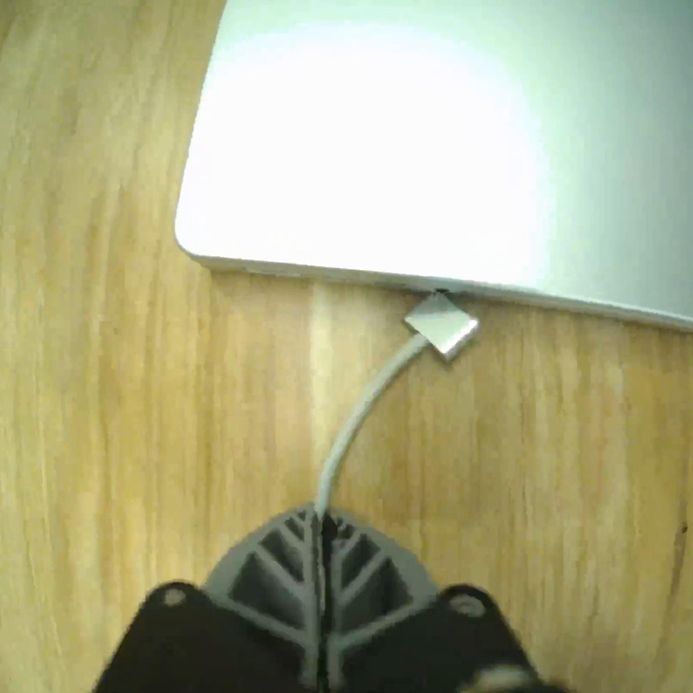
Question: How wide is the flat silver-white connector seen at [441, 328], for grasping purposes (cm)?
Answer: 1.6 cm

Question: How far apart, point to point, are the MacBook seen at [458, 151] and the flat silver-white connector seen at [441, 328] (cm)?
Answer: 4.6 cm

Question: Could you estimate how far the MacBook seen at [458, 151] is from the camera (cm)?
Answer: 10.0 cm

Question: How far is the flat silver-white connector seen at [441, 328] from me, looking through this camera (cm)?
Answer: 11.0 cm

